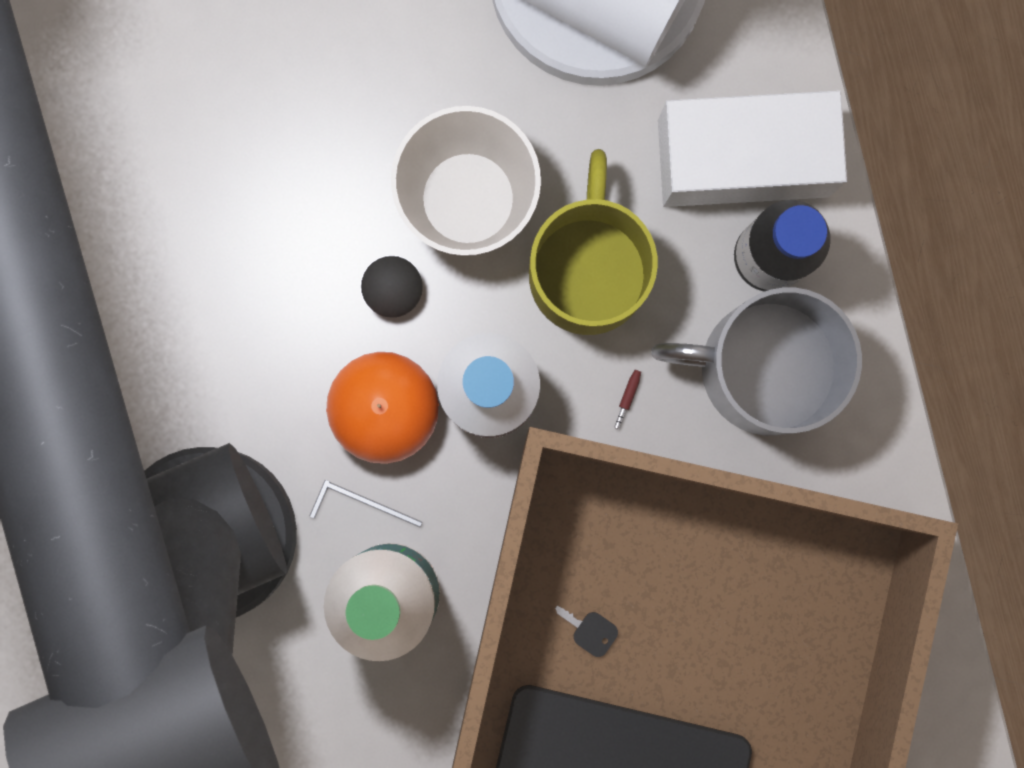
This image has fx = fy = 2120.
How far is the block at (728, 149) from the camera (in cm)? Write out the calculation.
Real span ≈ 11.3 cm
Edges: (660, 154), (844, 143)
Span in pixels = √((844 − 660)² + (154 − 143)²) = 184 px
Distance from the camera = focal length × real span ÷ span in pixels = 2120 × 11.3 ÷ 184 = 130.2 cm
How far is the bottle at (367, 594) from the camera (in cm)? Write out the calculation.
Real span ≈ 6.3 cm
Edges: (332, 576), (429, 625)
Span in pixels = √((429 − 332)² + (625 − 576)²) = 109 px
Distance from the camera = focal length × real span ÷ span in pixels = 2120 × 6.3 ÷ 109 = 122.5 cm
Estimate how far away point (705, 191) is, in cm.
131.6
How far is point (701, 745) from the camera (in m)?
1.360
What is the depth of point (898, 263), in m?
2.255
